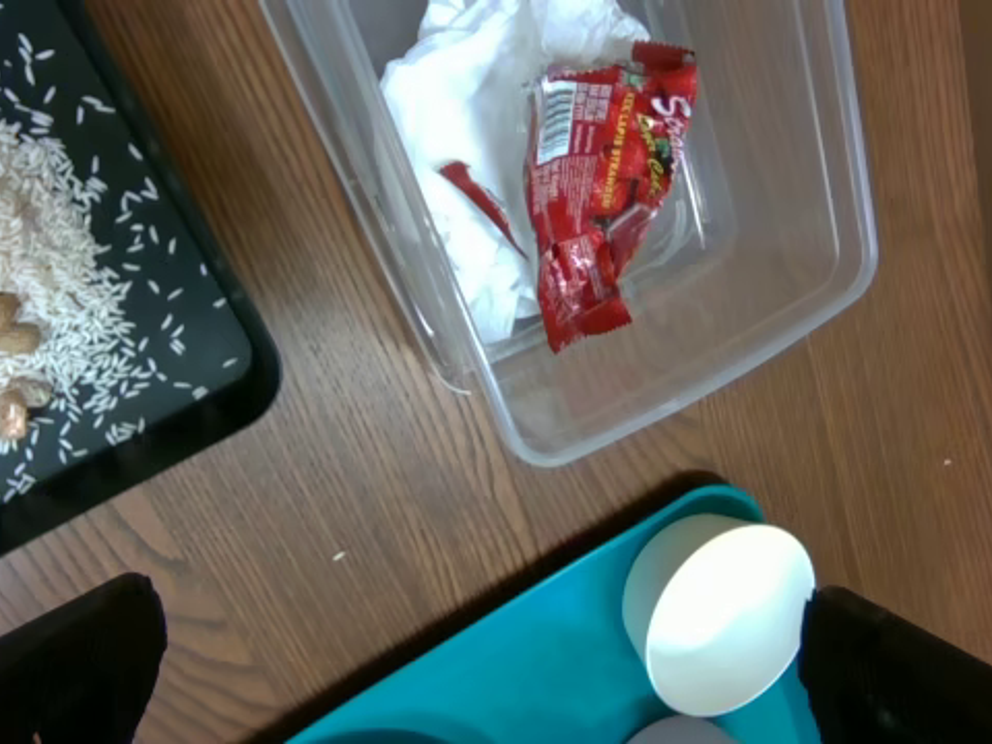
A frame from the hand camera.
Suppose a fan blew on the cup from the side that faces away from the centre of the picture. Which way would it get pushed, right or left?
Left.
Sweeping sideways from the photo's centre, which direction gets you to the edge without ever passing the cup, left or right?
Left.
